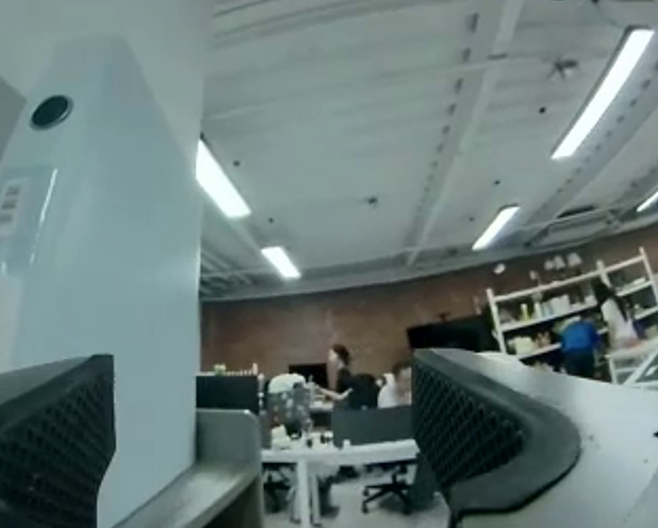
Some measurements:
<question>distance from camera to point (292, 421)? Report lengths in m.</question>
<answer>2.429 metres</answer>
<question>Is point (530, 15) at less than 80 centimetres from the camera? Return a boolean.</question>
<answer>false</answer>
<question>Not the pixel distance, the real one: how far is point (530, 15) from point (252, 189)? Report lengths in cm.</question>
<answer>249.1 centimetres</answer>
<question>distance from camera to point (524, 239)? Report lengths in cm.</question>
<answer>484.9 centimetres</answer>
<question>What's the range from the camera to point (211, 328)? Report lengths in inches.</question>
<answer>180.5 inches</answer>
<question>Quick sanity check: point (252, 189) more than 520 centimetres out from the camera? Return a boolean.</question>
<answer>false</answer>
